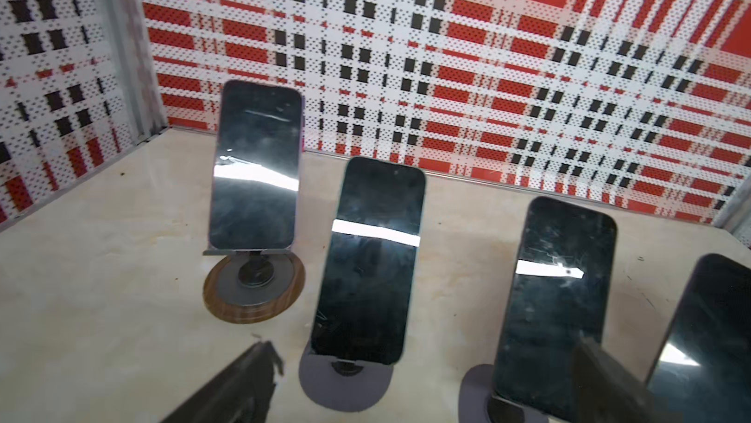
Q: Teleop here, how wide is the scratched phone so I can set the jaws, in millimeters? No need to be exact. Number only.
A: 72
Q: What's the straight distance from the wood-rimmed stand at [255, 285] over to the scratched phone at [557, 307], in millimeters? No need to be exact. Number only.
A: 282
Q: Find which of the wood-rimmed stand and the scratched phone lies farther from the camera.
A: wood-rimmed stand
